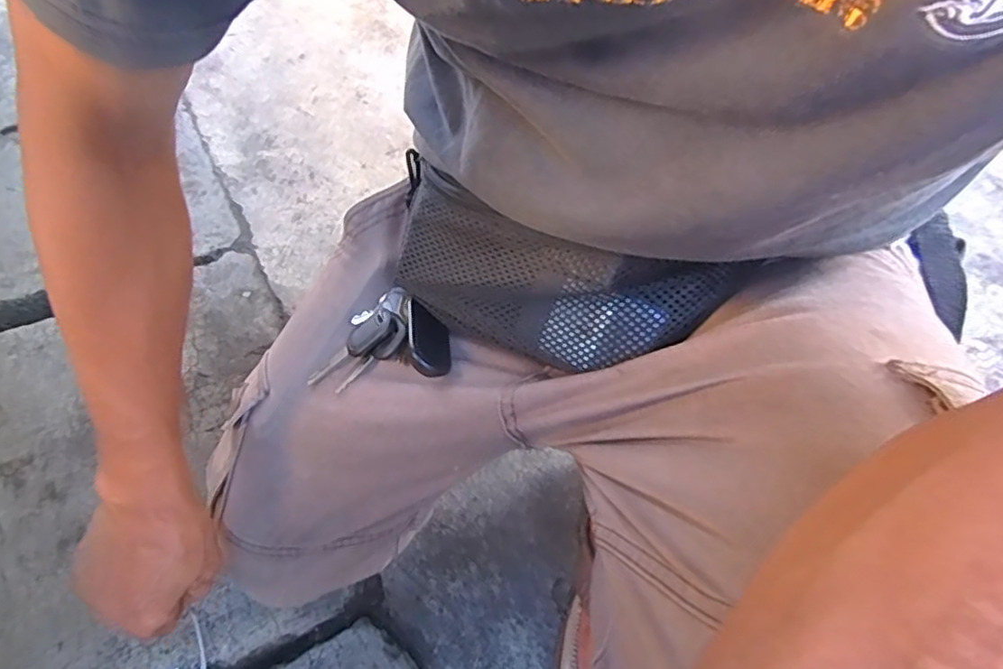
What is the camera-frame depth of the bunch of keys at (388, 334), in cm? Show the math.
Edge pixels: (307, 380), (451, 357)
Actual size parallel to the image plane ~ 9.8 cm
Size in pixels = sqrt((451 - 307)**2 + (380 - 357)**2) = 146 px
Focal length ~ 600 px
Depth = focal length * actual size / size in pixels = 600 * 9.8 / 146 = 40.3 cm
